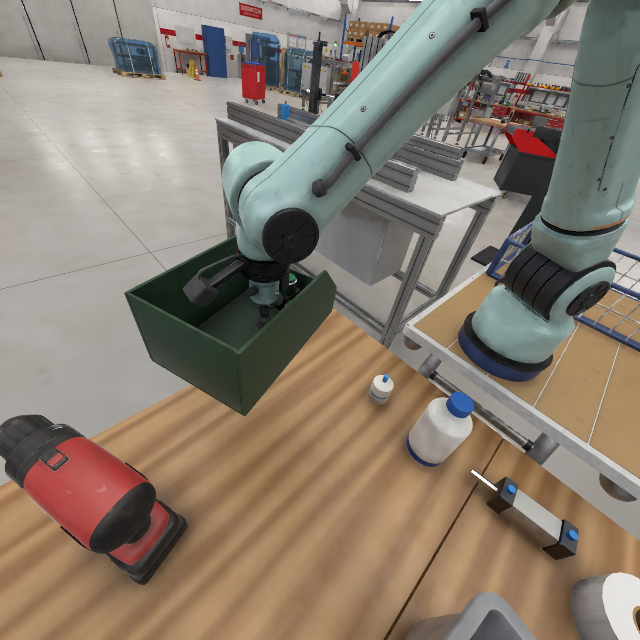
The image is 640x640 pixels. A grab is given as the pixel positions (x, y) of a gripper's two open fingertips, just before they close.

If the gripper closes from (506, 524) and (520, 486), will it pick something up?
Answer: Yes

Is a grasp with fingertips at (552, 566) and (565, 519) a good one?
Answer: No

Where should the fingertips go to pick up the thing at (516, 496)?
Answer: [[517, 535], [523, 489]]

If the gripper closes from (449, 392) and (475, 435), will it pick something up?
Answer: Yes

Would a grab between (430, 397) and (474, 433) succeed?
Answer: Yes

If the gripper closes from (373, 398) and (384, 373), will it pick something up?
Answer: Yes

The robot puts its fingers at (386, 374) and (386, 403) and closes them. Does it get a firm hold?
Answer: Yes

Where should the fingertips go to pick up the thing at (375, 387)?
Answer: [[366, 379], [397, 396]]

